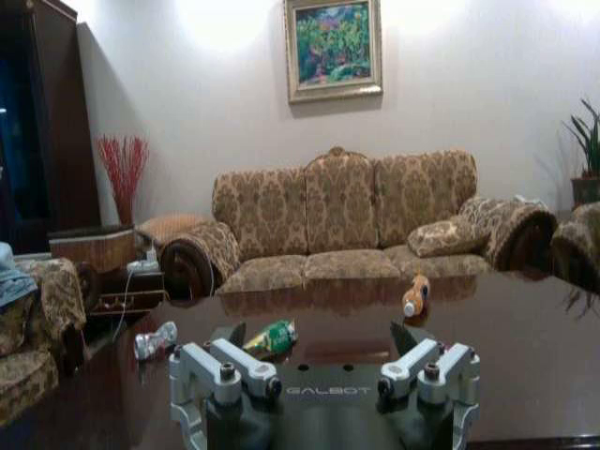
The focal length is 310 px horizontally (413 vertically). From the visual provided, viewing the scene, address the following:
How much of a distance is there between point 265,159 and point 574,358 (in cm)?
227.8

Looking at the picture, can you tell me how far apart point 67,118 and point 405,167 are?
2723 millimetres

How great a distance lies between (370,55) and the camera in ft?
8.271

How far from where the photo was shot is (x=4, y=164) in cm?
234.7

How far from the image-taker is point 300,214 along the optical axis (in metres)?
2.351

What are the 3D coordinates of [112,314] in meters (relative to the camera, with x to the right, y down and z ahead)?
(-1.237, 0.407, 1.976)

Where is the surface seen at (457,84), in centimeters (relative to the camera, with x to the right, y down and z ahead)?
(128.7, -91.4, 251.2)

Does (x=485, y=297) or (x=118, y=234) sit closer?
(x=485, y=297)

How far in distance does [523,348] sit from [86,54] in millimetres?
3406

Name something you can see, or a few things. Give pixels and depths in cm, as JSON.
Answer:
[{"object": "sofa", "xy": [342, 226], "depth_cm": 230.9}]

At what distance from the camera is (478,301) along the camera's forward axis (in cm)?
106.8

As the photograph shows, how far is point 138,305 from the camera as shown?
198.1cm

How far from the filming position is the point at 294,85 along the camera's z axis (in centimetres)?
257.6

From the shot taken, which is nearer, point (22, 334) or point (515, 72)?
point (22, 334)

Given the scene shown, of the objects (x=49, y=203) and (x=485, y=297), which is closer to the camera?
(x=485, y=297)

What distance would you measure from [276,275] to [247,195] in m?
0.734

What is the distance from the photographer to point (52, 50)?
234.9cm

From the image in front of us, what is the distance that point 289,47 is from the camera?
254.1cm
